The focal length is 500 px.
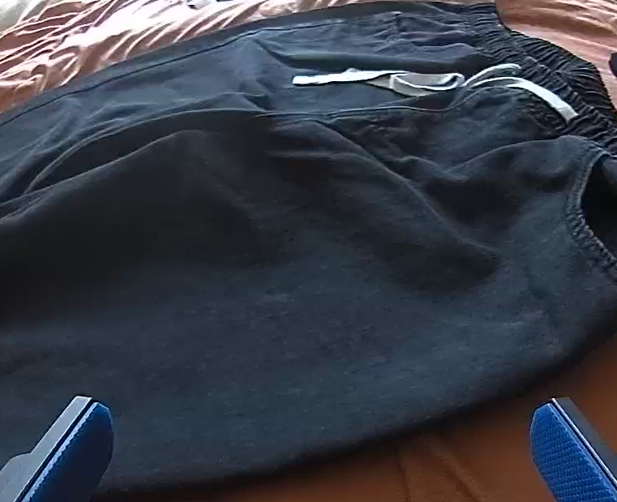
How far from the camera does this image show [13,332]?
0.21 metres

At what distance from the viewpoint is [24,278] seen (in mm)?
222

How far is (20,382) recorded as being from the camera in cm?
19.0

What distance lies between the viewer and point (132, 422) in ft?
0.58

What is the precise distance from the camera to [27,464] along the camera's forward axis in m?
0.07

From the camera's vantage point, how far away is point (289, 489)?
0.17m

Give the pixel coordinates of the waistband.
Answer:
[604, 117]

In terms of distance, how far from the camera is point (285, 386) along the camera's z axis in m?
0.18

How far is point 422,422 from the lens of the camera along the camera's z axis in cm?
16.5
